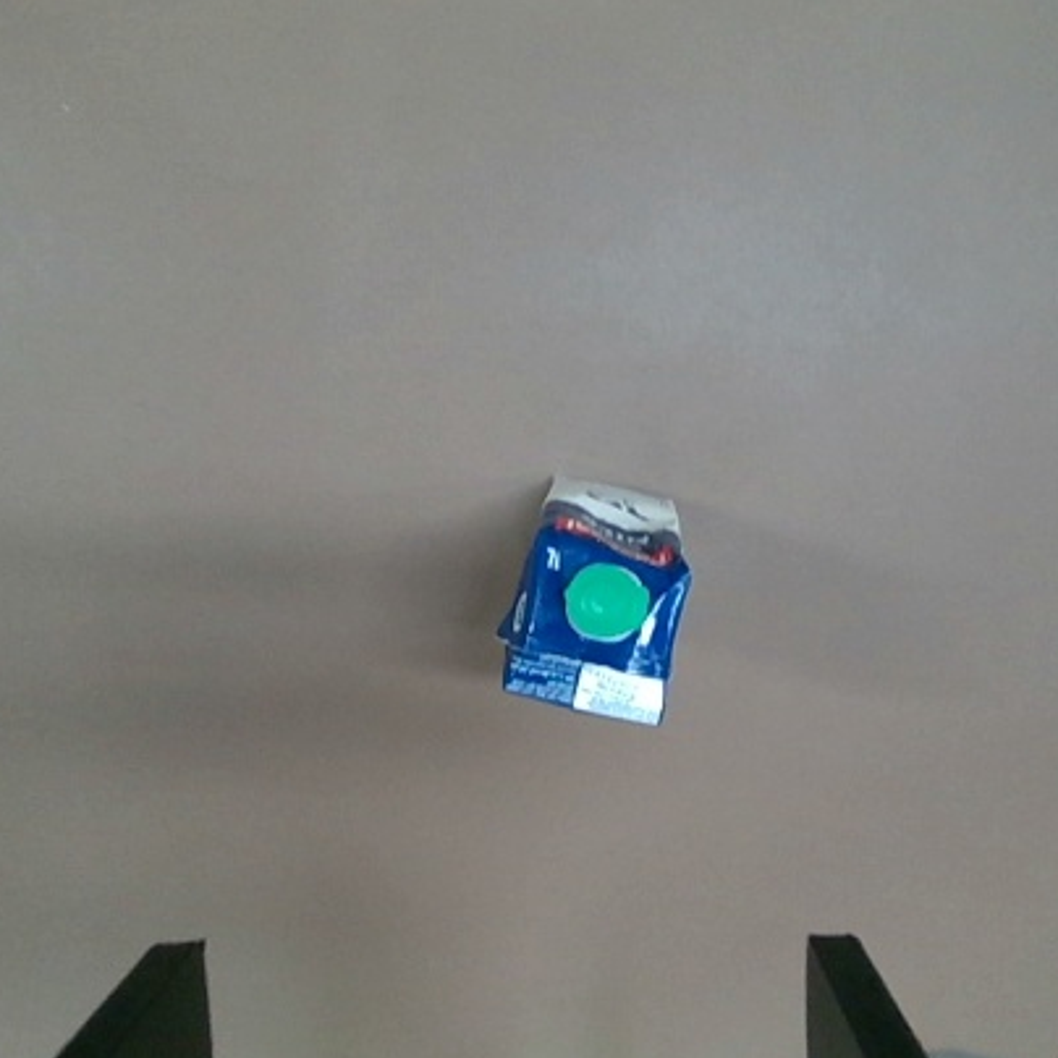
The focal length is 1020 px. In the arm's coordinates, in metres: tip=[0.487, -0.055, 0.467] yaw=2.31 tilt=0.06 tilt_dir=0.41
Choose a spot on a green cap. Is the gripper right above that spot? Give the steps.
Green cap: at (606, 595)
Where the gripper would land: (556, 611)
Offset right in the image ≈ 0.022 m
Offset up in the image ≈ 0.007 m
Image right, in the arm's axes = (cos(yaw), sin(yaw)) = (cos(2.31), sin(2.31)) = (-0.674, 0.739)
Image up, in the arm's axes = (-sin(yaw), cos(yaw)) = (-0.739, -0.674)
Move = offset right * image right + offset up * image up = 0.022 * (-0.674, 0.739) + 0.007 * (-0.739, -0.674) = (-0.020, 0.012) m
Target = tip + move = (0.487, -0.055) + (-0.020, 0.012) = (0.467, -0.043) m
Length of the move = sqrt((-0.020)^2 + 0.012^2) = 0.023 m
Lined up (within 0.02 m)? 0.023 >= 0.02, so no
